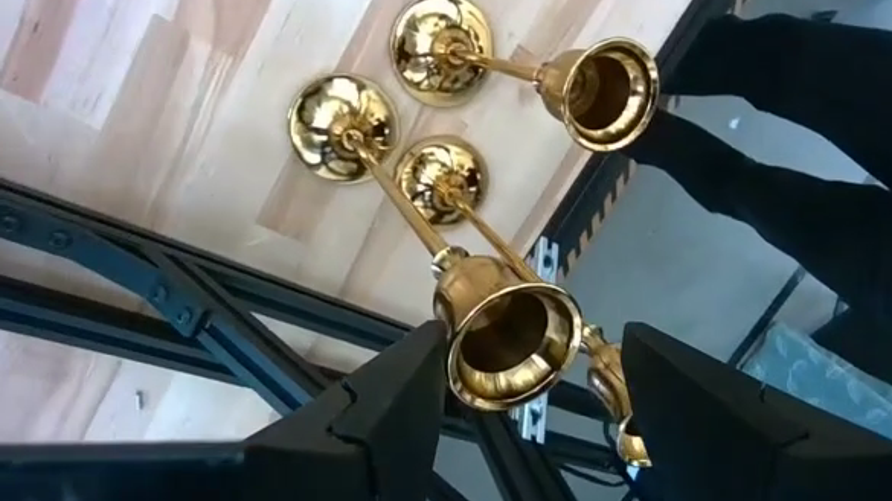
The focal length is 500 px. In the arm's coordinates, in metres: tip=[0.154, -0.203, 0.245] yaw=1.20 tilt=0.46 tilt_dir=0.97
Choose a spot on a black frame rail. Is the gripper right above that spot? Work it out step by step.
Black frame rail: at (182, 296)
Going straight down, the gripper lands at: (342, 137)
Gap right in the image ≈ -0.098 m
Gap up in the image ≈ -0.064 m
Image right, in the arm's axes = (cos(yaw), sin(yaw)) = (cos(1.20), sin(1.20)) = (0.362, 0.932)
Image up, in the arm's axes = (-sin(yaw), cos(yaw)) = (-0.932, 0.362)
Move = gap right × image right + gap up × image up = -0.098 × (0.362, 0.932) + (-0.064) × (-0.932, 0.362) = (0.024, -0.115) m
Goal = tip + move = (0.154, -0.203) + (0.024, -0.115) = (0.178, -0.318) m
Length of the move = √(0.024² + (-0.115)²) = 0.117 m
Lined up (within 0.02 m)? 0.117 ≥ 0.02, so no
